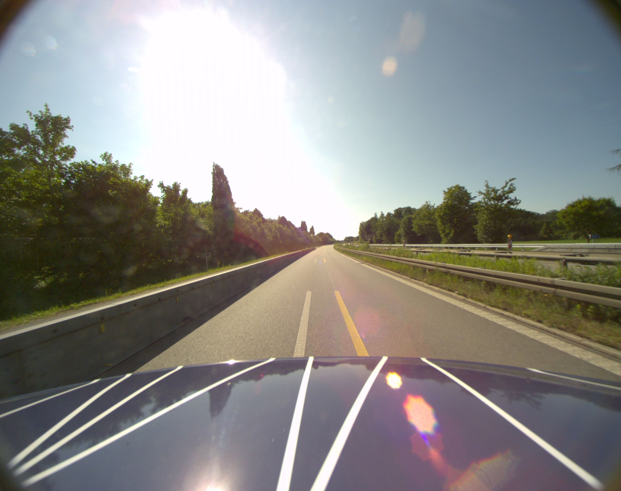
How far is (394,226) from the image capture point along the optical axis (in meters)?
68.3

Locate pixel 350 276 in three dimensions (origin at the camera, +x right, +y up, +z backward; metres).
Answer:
(1.99, -1.46, -11.10)

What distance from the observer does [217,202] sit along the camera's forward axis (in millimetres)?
39417

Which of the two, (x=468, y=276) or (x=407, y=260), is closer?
(x=468, y=276)

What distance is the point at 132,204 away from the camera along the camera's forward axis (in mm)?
13633

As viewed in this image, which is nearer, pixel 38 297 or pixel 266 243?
pixel 38 297

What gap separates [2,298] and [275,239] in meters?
48.7

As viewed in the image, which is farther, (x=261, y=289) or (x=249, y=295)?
(x=261, y=289)

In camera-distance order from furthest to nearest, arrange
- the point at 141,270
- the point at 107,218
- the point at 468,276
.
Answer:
the point at 141,270 > the point at 107,218 > the point at 468,276

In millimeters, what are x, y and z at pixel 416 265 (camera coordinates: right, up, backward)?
(4697, -781, -9821)

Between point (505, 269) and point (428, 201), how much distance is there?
4204 cm

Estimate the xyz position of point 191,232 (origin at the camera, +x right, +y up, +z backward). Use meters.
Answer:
(-11.62, 1.49, -21.00)

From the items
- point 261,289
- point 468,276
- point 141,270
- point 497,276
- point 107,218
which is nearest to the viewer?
point 497,276

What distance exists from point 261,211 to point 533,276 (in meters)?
63.8

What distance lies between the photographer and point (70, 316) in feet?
19.5

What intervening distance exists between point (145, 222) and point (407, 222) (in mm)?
47385

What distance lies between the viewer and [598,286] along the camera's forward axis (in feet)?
12.3

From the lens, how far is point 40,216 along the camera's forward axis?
12483 mm

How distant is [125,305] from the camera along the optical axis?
6.69 metres

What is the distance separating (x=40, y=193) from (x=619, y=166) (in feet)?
115

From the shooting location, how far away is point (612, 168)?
14.2 m

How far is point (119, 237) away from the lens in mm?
13126

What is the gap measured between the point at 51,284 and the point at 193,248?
1010cm
